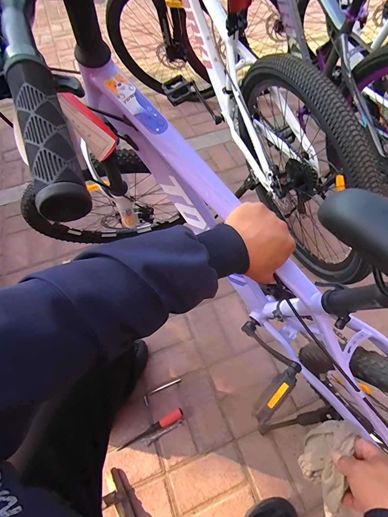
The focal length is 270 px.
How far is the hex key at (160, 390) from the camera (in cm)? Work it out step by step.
Edges: (144, 403), (180, 378)
Physical size across the view: about 13.5 cm
Apparent size = sqrt((180 - 144)^2 + (403 - 378)^2) = 44 px
Distance from the camera = focal length * physical size / apparent size = 270 * 13.5 / 44 = 82.8 cm
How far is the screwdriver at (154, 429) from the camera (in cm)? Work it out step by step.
Edges: (116, 451), (179, 408)
Physical size across the view: about 21.8 cm
Apparent size = sqrt((179 - 116)^2 + (451 - 408)^2) = 76 px
Distance from the camera = focal length * physical size / apparent size = 270 * 21.8 / 76 = 77.4 cm
